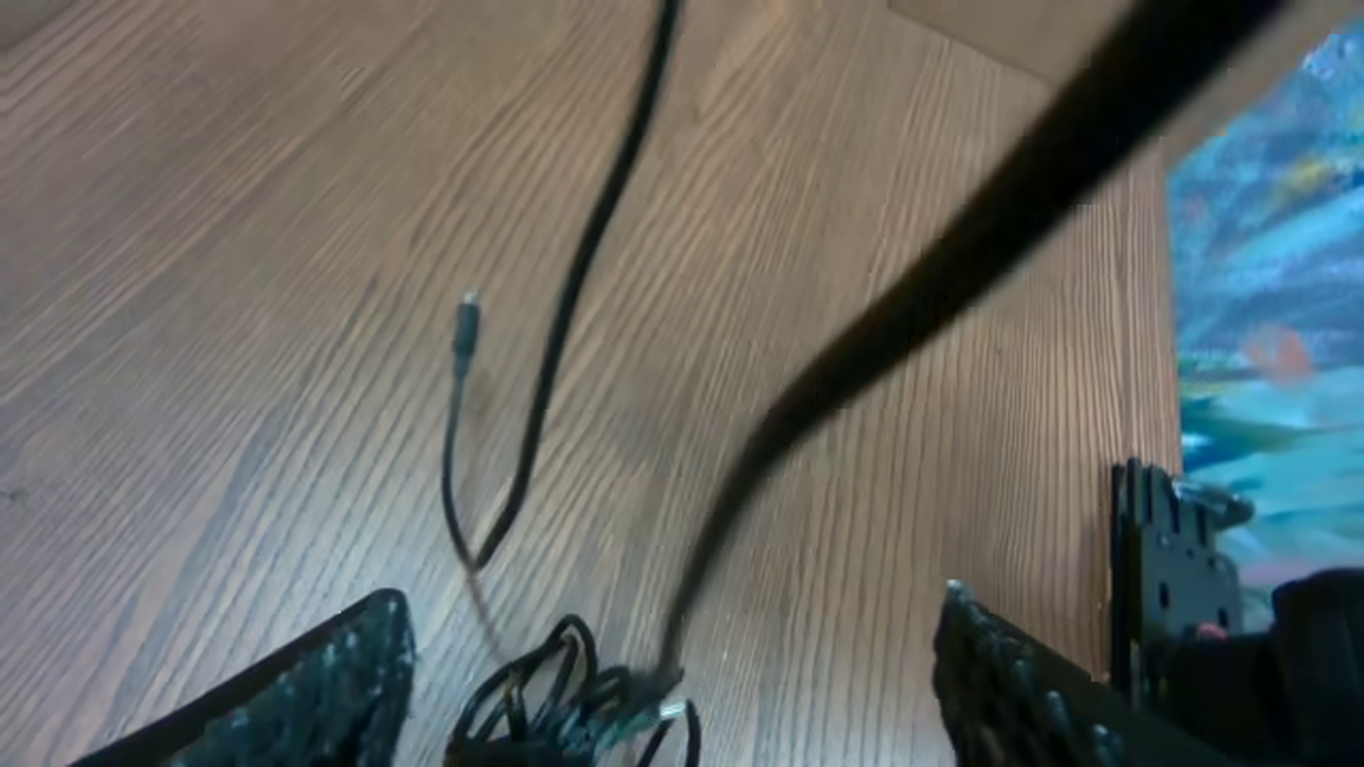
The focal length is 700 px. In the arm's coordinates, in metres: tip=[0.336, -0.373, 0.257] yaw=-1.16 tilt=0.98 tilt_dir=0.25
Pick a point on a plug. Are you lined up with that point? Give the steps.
Plug: at (463, 331)
Going straight down, the gripper lands at: (542, 721)
Error right in the image ≈ -0.067 m
Error up in the image ≈ 0.200 m
Image right, in the arm's axes = (cos(yaw), sin(yaw)) = (cos(-1.16), sin(-1.16)) = (0.399, -0.917)
Image up, in the arm's axes = (-sin(yaw), cos(yaw)) = (0.917, 0.399)
Move = error right × image right + error up × image up = -0.067 × (0.399, -0.917) + 0.200 × (0.917, 0.399) = (0.157, 0.141) m
Goal = tip + move = (0.336, -0.373) + (0.157, 0.141) = (0.493, -0.232) m
Length of the move = √(0.157² + 0.141²) = 0.211 m
Lined up (within 0.02 m)? 0.211 ≥ 0.02, so no
